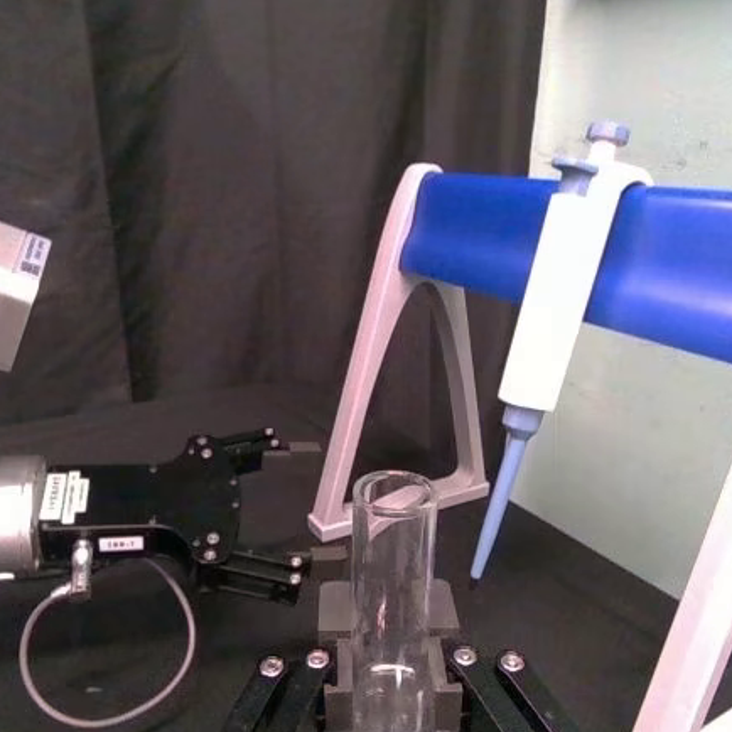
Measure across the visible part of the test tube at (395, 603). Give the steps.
Physical span ≈ 1.6 cm
Edges: (353, 603), (427, 604)
Span in pixels = √((427 - 353)² + (604 - 603)²) = 74 px
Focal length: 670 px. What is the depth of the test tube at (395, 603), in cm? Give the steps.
Depth = focal length × physical span / span in pixels = 670 × 1.6 / 74 = 14.5 cm
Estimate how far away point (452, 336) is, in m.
0.518
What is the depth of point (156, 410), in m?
0.756
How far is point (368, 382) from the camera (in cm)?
49.5
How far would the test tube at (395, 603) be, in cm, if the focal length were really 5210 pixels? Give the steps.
Depth = focal length × physical span / span in pixels = 5210 × 1.6 / 74 = 112.6 cm
